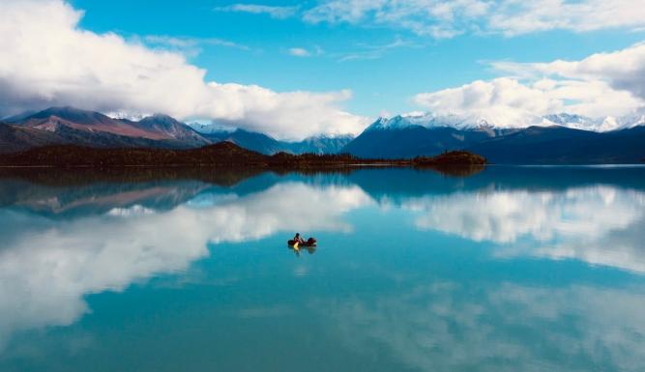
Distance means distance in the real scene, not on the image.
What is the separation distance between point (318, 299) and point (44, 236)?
37833 millimetres

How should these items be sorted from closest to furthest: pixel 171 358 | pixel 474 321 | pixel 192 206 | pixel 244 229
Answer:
pixel 171 358 < pixel 474 321 < pixel 244 229 < pixel 192 206

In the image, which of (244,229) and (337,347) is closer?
(337,347)

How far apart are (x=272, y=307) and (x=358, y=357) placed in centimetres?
759

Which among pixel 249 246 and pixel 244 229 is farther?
pixel 244 229

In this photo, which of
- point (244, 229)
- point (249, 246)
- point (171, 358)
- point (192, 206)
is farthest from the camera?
point (192, 206)

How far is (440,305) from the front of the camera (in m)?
25.8

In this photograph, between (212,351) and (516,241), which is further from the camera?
(516,241)

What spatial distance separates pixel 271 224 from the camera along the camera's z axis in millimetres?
55406

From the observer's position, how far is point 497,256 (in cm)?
3800

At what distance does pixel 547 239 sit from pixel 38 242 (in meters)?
52.6

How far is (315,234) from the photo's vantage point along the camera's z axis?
49.5 metres

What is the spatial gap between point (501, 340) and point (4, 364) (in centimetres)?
2264

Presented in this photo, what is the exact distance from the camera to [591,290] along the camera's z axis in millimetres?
28891

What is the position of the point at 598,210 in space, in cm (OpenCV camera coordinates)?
(4167, 366, 6694)

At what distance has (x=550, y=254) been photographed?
3853cm

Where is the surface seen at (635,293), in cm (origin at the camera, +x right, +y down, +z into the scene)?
(1986, 680, 2806)

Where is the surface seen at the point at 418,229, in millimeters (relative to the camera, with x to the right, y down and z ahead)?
(11185, 5084, 51719)

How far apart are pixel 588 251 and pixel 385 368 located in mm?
29828

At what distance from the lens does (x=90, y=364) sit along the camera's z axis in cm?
1952

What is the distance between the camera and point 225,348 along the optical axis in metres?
20.6

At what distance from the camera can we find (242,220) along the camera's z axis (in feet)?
192

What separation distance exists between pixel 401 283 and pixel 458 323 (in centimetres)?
732
